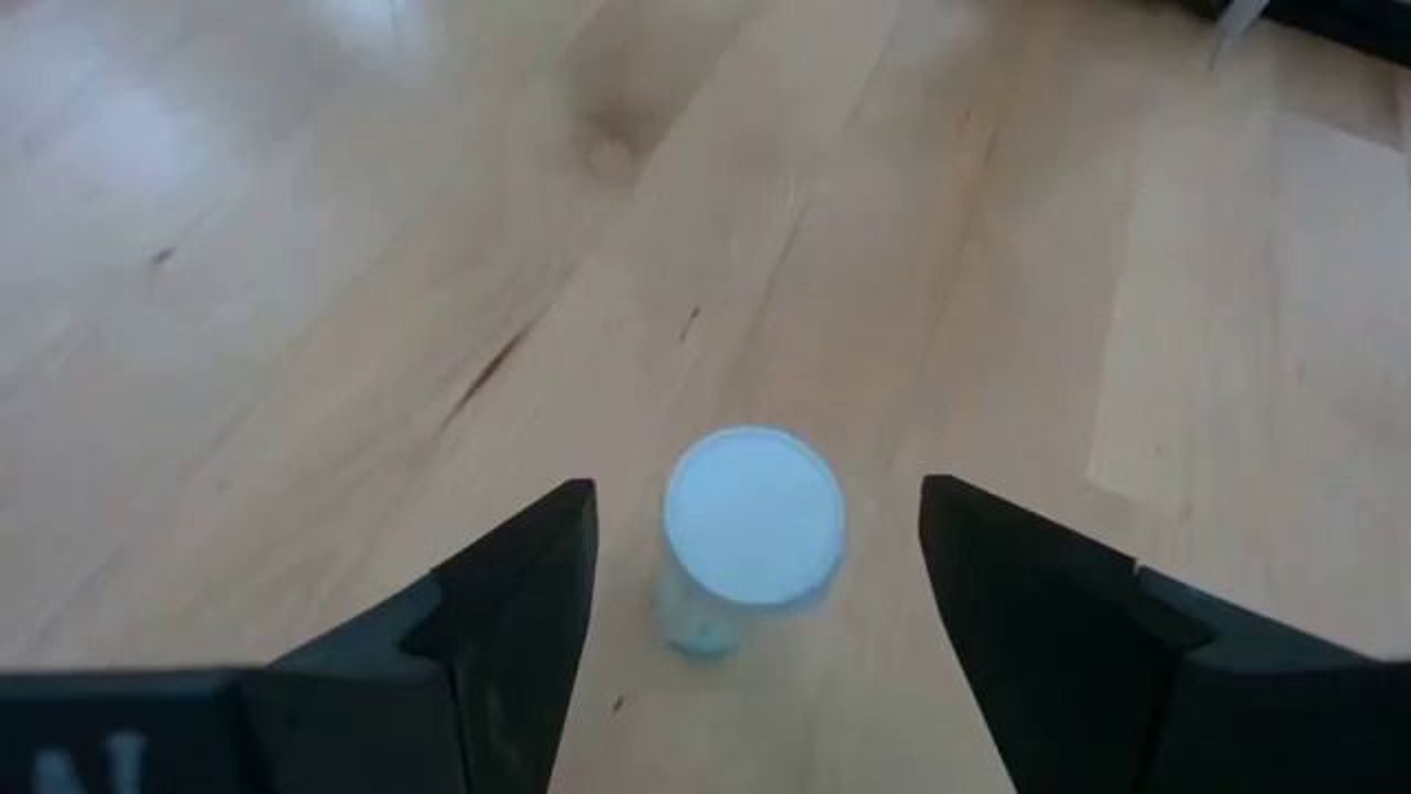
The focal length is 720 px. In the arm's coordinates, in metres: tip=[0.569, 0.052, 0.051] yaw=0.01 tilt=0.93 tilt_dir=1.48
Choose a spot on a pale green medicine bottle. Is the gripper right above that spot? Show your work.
Pale green medicine bottle: at (752, 530)
Where the gripper would land: (771, 513)
Error right in the picture: about -0.004 m
Error up in the picture: about -0.006 m
Picture right, in the arm's axes = (cos(yaw), sin(yaw)) = (cos(0.01), sin(0.01)) = (1.000, 0.010)
Picture up, in the arm's axes = (-sin(yaw), cos(yaw)) = (-0.010, 1.000)
Move = error right * picture right + error up * picture up = -0.004 * (1.000, 0.010) + (-0.006) * (-0.010, 1.000) = (-0.004, -0.006) m
Target = tip + move = (0.569, 0.052) + (-0.004, -0.006) = (0.565, 0.046) m
Length of the move = sqrt((-0.004)^2 + (-0.006)^2) = 0.007 m
Lined up (within 0.02 m)? 0.007 < 0.02, so yes
